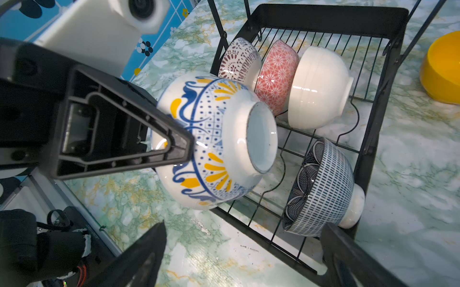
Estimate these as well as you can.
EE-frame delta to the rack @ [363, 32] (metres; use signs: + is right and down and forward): +0.244, -0.125, +0.315
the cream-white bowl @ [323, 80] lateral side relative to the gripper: right
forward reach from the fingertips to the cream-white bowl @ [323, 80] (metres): 0.151
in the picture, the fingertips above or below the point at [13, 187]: below
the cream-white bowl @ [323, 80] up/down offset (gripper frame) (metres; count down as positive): -0.061
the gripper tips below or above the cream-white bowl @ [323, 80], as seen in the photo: below
